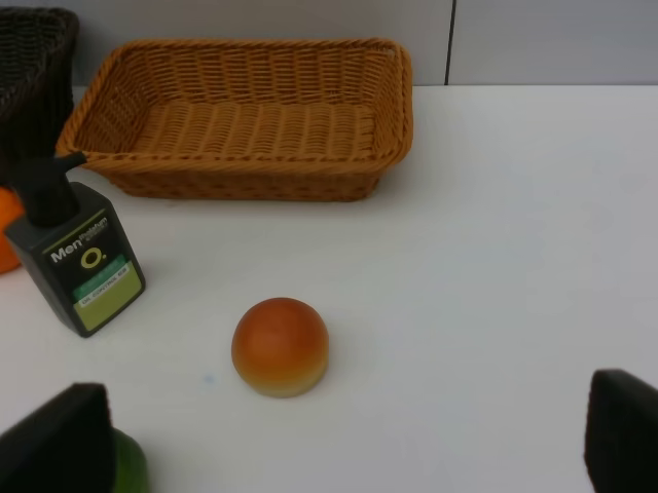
(1) Roughly how long would you say the light orange-brown wicker basket at [179, 118] is in millimetres? Leave out the unit.
Solution: 305
(2) the depth at the dark basket at [37, 36] in millimetres? Leave out the unit.
Solution: 662
(3) What's the camera's distance to the light orange-brown wicker basket at [179, 118] in millimetres? Leave out the unit.
Solution: 653
